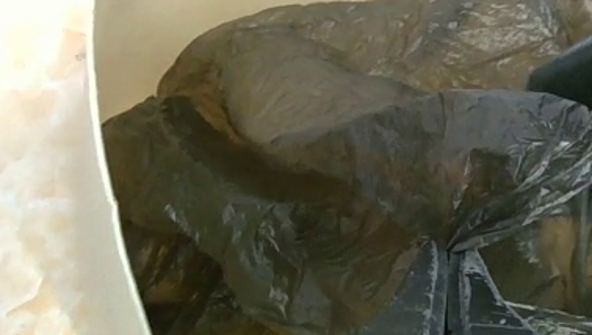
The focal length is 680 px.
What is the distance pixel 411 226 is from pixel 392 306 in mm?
57

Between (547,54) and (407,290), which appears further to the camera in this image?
(547,54)

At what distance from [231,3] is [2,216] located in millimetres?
218

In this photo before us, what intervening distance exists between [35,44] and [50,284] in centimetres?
15.4

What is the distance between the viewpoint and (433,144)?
15.7cm

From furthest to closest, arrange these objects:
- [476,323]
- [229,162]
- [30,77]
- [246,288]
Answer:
1. [30,77]
2. [229,162]
3. [246,288]
4. [476,323]

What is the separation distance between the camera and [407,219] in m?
0.16

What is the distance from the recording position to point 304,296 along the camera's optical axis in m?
0.20

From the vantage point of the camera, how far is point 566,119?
14.7cm

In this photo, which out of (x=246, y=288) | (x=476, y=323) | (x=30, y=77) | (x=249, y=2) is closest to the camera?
(x=476, y=323)

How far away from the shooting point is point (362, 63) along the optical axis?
24.8 centimetres

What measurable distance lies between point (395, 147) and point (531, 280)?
48mm

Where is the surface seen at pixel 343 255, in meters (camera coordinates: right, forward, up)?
(0.014, 0.193, -0.025)

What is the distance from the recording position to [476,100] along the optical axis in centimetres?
15.7

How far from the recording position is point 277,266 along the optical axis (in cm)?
20.8

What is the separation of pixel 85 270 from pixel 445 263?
354 mm

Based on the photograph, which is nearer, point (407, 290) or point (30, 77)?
point (407, 290)

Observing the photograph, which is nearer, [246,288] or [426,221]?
[426,221]

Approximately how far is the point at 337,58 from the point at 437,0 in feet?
0.17

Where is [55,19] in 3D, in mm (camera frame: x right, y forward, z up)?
(-152, 486, 97)

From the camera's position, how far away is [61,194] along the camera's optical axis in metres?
0.45

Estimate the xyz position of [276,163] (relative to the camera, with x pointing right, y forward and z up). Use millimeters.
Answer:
(-5, 216, 1)

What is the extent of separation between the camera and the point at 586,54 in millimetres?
184
